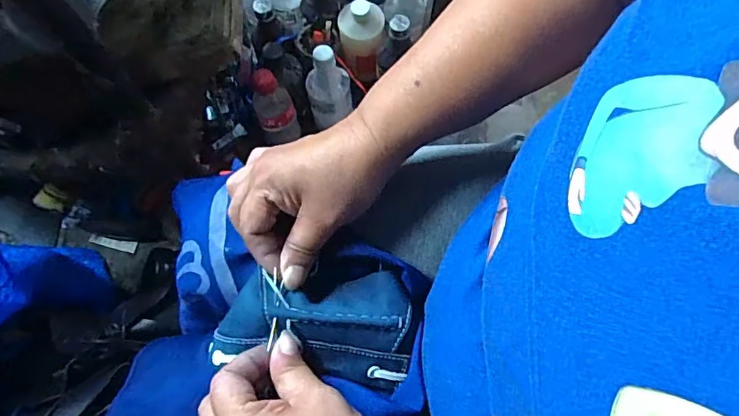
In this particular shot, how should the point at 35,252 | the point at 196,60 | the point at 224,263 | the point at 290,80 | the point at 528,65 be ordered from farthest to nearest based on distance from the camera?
the point at 290,80
the point at 35,252
the point at 196,60
the point at 224,263
the point at 528,65

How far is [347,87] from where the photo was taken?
0.78 metres

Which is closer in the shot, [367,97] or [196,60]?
[367,97]

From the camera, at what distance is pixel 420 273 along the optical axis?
35.2 centimetres

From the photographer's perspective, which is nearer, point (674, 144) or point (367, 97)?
point (674, 144)

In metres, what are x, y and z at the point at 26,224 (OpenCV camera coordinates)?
(-0.543, 0.027, 0.798)

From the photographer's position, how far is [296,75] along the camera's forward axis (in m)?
0.78

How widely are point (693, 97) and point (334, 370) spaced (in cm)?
25.7

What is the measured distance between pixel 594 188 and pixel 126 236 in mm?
790

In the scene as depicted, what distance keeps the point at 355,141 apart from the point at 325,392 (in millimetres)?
148

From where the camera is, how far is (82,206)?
2.498 feet

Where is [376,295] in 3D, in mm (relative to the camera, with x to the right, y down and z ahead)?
(5, 58, 337)

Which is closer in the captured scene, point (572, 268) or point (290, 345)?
point (572, 268)

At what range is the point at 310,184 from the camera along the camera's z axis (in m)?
0.31

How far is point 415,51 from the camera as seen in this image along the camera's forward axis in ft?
1.03

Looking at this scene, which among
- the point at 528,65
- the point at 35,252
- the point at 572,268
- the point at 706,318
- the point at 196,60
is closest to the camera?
the point at 706,318

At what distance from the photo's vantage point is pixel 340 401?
27.9 centimetres

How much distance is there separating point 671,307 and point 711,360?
0.02 m

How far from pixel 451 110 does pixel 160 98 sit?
396 millimetres

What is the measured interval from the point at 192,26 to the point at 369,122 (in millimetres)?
327

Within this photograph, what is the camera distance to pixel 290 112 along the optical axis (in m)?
0.77

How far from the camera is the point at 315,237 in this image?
0.32m

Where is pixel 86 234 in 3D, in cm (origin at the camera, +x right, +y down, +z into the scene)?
(-45.9, 4.3, 81.7)
